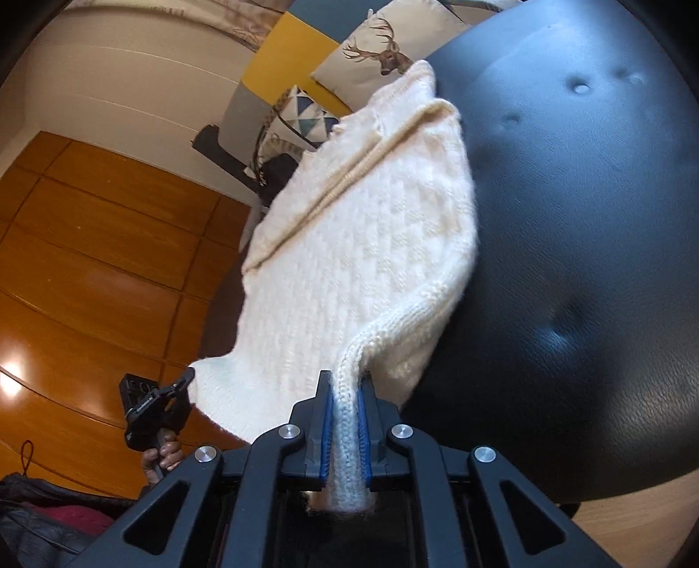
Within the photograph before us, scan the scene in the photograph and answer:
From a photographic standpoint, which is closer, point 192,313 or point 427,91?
point 427,91

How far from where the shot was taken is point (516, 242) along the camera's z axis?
13.5 centimetres

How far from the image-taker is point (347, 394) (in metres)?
0.109

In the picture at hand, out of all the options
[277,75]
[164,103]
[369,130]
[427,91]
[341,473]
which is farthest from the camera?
[164,103]

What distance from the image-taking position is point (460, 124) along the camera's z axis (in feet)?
0.696

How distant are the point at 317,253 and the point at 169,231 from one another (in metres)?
1.523

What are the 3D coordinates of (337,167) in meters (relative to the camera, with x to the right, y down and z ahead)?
(-0.015, -0.150, 0.325)

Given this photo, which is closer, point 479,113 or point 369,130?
point 479,113

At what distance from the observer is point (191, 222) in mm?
1493

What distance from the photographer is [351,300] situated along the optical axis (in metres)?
0.222

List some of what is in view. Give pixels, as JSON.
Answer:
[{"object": "black tufted leather seat", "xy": [593, 262]}]

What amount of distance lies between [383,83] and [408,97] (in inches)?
22.89

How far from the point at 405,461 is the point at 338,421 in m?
0.041

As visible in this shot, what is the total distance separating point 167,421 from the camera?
0.317 meters

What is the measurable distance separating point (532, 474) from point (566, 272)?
0.327ft

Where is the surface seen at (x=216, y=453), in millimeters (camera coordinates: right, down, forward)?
(-40, 50, 62)

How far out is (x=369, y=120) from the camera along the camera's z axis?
0.314 metres

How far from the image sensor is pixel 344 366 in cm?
11.8
